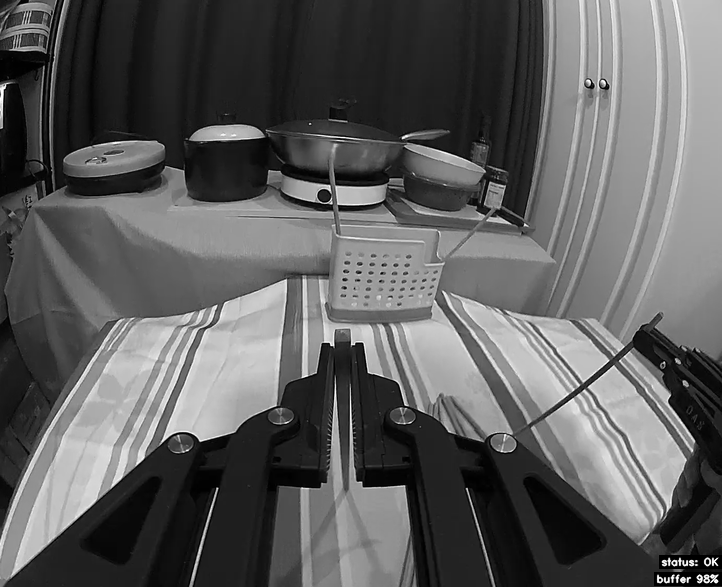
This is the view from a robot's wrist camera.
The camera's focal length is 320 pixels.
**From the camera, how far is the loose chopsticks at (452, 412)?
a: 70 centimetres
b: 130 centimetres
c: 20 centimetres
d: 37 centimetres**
d

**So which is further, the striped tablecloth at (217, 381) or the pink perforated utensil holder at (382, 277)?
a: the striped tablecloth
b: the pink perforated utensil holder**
b

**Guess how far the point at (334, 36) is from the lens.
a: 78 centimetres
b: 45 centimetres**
a

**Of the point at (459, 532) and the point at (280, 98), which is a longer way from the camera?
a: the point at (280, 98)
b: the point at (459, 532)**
a

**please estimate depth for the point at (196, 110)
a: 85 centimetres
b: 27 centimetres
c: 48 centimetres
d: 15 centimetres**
a

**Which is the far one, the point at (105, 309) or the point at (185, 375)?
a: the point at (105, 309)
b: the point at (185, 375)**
a

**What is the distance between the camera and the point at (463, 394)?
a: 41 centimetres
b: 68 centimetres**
a

